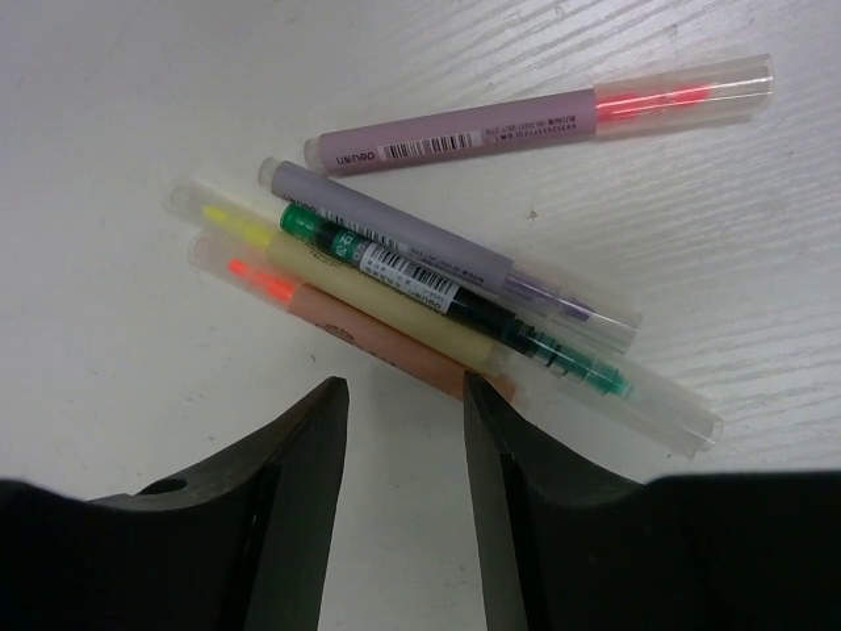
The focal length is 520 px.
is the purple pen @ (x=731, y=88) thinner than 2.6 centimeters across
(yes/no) yes
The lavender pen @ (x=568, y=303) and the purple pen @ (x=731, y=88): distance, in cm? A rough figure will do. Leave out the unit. 7
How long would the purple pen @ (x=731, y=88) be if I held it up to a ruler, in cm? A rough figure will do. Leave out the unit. 12
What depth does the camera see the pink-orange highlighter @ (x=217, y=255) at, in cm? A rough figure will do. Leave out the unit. 18
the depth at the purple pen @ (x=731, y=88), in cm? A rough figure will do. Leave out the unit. 13
